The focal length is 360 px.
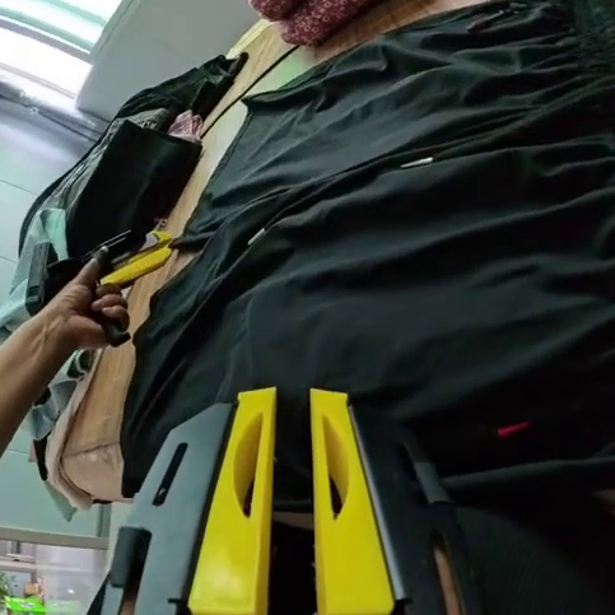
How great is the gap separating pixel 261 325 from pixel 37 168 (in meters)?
3.708

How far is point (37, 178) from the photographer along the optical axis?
2711 mm

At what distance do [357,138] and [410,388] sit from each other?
32.2 cm

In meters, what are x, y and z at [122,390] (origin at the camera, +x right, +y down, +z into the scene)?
(-0.378, 0.152, 0.654)

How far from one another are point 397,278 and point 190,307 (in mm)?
353

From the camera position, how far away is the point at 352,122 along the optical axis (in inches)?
17.05

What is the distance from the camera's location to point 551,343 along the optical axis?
160 millimetres

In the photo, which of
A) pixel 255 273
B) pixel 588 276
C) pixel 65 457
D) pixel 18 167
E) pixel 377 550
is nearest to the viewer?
pixel 377 550

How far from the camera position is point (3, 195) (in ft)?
7.967

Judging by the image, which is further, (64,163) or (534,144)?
(64,163)

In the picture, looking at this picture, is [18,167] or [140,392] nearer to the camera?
[140,392]

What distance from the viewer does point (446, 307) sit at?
21.7 cm

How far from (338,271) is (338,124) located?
0.871 ft

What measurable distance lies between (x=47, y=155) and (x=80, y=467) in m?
3.420

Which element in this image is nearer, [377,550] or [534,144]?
[377,550]

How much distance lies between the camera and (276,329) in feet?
1.056

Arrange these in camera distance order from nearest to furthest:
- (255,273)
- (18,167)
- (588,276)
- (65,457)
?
(588,276), (255,273), (65,457), (18,167)

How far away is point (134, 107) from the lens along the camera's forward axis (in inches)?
48.31

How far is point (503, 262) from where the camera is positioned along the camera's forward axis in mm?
205

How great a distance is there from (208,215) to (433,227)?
0.513m

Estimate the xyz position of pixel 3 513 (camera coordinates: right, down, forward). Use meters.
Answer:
(-2.228, 1.312, 1.672)

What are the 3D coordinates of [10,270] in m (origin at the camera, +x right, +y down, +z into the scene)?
(-2.345, -0.462, 2.313)

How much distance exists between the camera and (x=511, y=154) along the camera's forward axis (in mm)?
225
